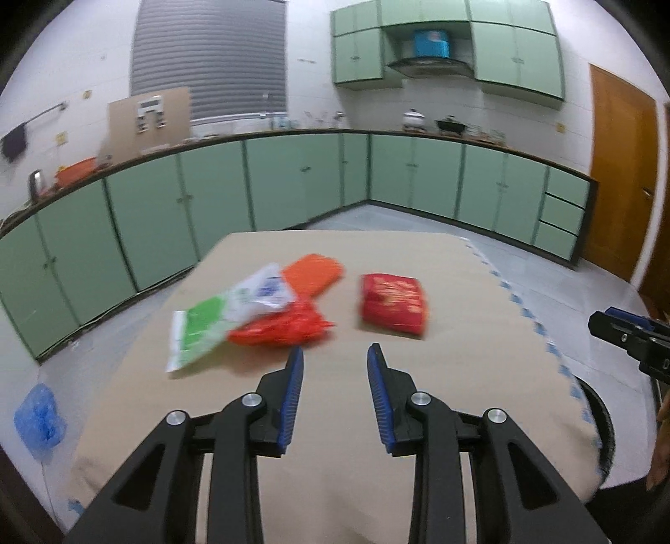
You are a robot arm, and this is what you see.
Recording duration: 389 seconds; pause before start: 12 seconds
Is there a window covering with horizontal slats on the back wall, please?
Yes, there is.
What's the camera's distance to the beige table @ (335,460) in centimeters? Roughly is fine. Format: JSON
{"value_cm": 17}
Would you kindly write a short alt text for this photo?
A gripper faces a beige-covered table with several colourful packets on it in a kitchen with green cabinets.
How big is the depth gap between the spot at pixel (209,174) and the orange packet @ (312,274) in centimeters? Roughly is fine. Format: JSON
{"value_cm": 89}
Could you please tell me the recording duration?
389 seconds
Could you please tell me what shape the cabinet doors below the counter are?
The cabinet doors below the counter are rectangular.
